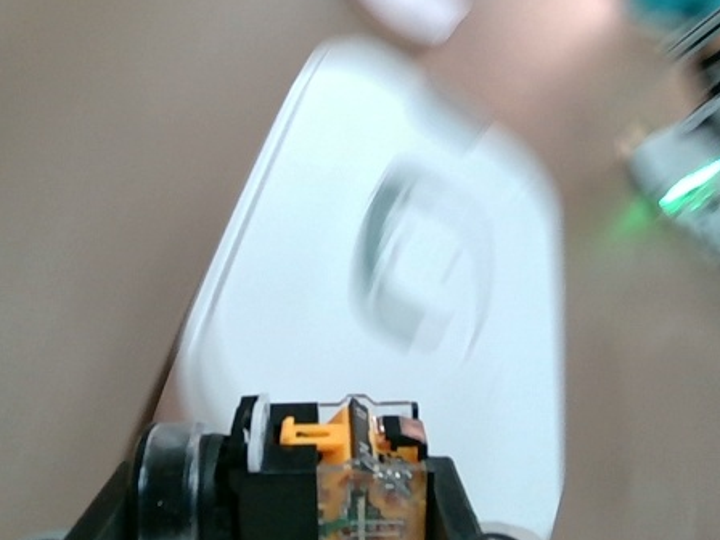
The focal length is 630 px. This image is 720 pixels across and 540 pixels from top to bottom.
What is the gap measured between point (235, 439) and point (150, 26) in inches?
22.73

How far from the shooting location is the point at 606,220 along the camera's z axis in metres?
0.93

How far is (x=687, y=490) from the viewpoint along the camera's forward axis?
0.69m

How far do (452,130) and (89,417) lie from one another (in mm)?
345

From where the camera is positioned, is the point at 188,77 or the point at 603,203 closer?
the point at 188,77

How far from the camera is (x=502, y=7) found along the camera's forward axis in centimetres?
116.0

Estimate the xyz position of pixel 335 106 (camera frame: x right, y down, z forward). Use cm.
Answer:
(-1.8, -11.6, 43.9)

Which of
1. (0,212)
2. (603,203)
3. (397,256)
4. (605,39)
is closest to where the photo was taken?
(397,256)

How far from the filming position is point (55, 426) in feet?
1.25

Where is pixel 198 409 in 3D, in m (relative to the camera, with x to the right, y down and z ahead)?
(-0.072, 0.061, 0.273)

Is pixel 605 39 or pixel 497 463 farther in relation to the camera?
pixel 605 39

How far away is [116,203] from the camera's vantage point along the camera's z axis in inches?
19.18

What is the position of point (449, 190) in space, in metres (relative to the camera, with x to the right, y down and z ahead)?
(0.065, -0.059, 0.464)

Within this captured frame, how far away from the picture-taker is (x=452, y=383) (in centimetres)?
36.5

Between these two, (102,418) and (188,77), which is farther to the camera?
(188,77)

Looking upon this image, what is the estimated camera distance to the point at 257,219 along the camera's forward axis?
0.35m

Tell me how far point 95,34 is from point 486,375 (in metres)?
0.47

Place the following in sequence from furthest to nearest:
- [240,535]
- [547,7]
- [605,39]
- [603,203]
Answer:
[605,39] → [547,7] → [603,203] → [240,535]

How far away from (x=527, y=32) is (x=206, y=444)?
3.861ft

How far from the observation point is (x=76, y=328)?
0.42 meters

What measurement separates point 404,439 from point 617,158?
104.4 centimetres

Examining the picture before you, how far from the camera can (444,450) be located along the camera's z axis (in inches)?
13.27

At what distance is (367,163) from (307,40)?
0.39 metres
